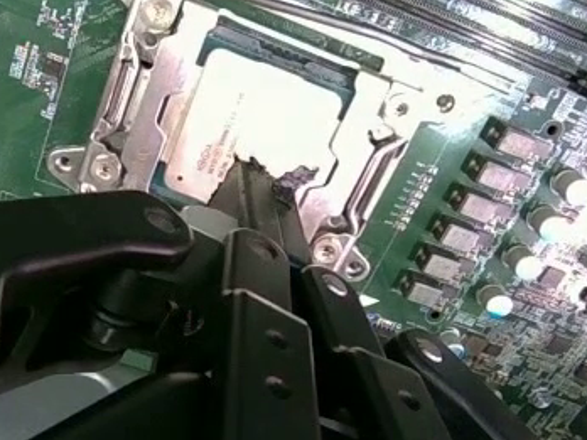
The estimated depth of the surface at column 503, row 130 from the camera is 19 centimeters.
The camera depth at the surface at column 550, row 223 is 20 centimeters.
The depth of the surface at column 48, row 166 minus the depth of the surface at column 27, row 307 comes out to 10 centimeters.
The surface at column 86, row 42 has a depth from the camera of 18 centimeters.
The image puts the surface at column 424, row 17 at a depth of 18 centimeters.
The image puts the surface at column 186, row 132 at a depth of 18 centimeters.
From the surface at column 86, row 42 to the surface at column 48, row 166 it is 4 centimeters.
